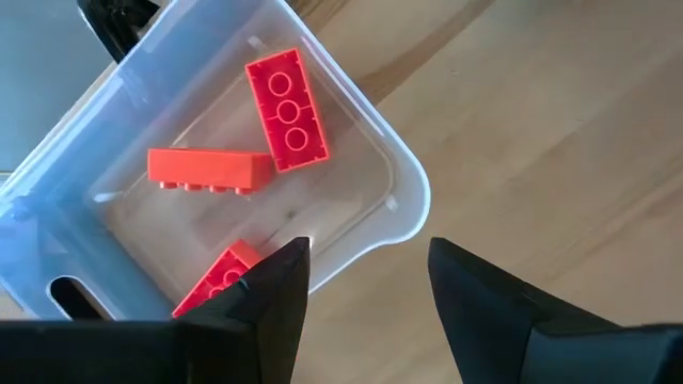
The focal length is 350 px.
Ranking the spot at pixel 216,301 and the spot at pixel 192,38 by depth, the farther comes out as the spot at pixel 192,38.
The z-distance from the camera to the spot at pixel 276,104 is 20.1 centimetres.
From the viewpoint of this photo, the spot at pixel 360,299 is 23.2 centimetres away.
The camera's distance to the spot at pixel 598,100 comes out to 19.6 centimetres.
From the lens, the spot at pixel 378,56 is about 20.9 centimetres away.
